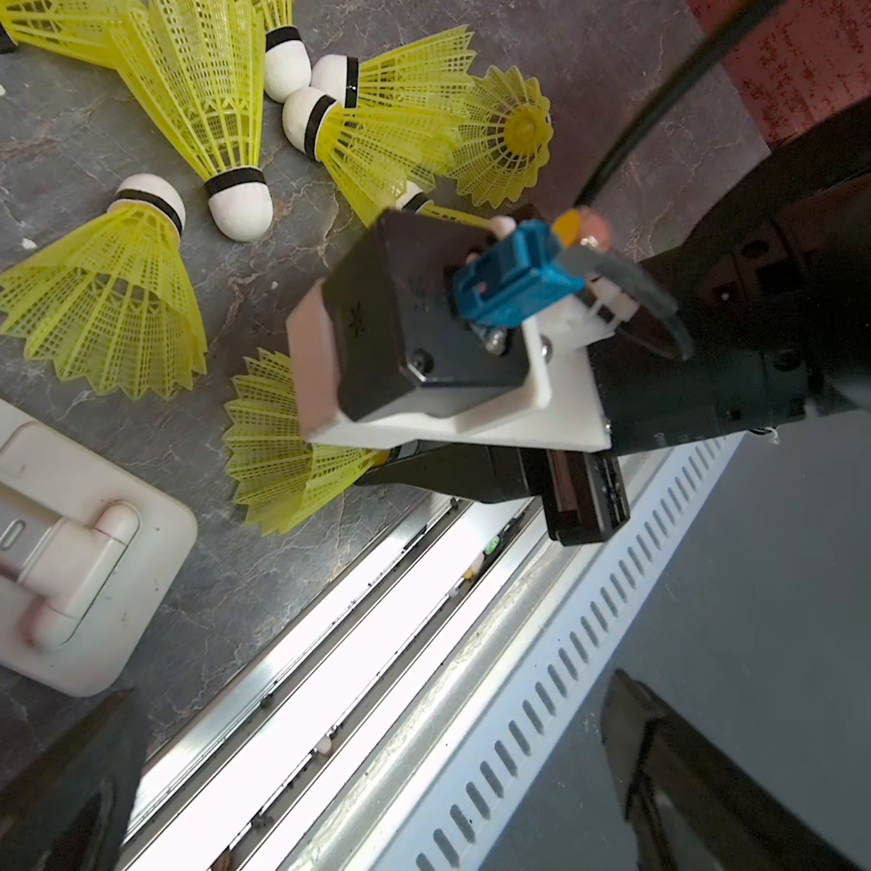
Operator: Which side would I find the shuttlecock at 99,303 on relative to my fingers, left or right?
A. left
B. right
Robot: A. left
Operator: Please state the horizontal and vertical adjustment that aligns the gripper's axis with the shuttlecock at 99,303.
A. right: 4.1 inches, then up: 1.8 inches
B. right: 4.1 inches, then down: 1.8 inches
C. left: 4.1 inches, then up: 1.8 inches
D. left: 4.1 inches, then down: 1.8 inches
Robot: C. left: 4.1 inches, then up: 1.8 inches
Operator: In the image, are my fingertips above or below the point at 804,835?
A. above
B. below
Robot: A. above
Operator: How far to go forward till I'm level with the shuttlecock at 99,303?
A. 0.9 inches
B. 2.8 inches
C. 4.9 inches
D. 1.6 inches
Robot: C. 4.9 inches
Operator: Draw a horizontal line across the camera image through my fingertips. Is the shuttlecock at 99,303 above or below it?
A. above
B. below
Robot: A. above
